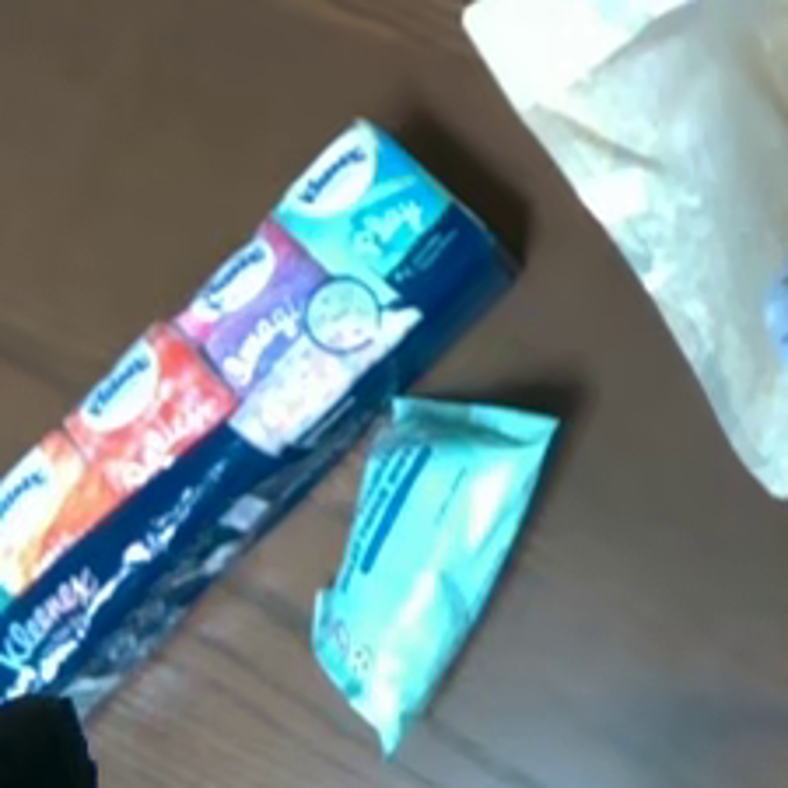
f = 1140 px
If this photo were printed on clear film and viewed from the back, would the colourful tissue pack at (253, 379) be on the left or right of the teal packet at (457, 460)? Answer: right
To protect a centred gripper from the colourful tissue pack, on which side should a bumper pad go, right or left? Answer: left
